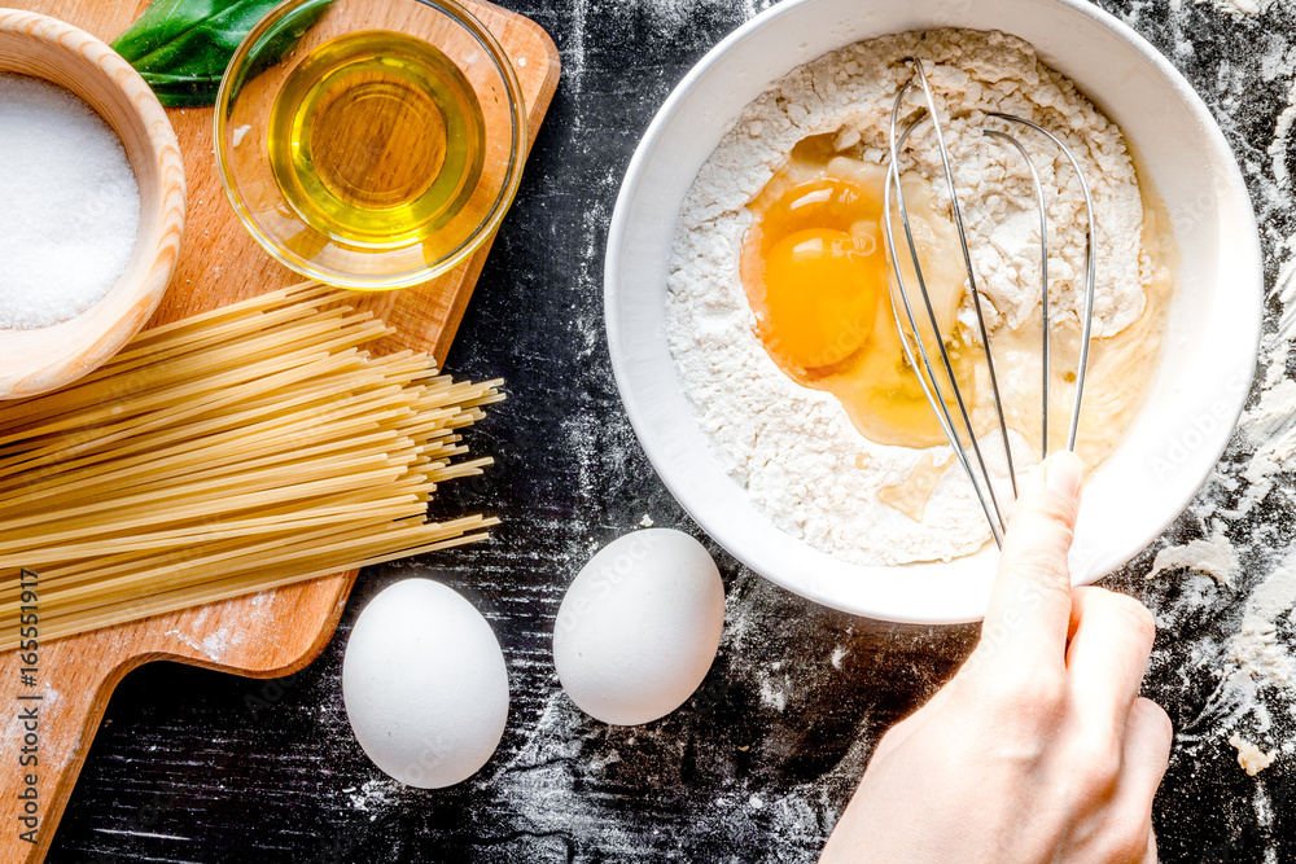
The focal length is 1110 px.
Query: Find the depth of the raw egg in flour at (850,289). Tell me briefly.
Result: I'd estimate 30.0 cm.
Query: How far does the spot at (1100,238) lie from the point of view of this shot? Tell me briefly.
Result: Close to 28.8 cm.
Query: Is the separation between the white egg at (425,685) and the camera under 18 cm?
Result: no
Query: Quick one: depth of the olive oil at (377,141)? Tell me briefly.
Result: Estimated at 30.6 cm.
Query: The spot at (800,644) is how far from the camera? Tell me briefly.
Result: 32.0 cm or so.
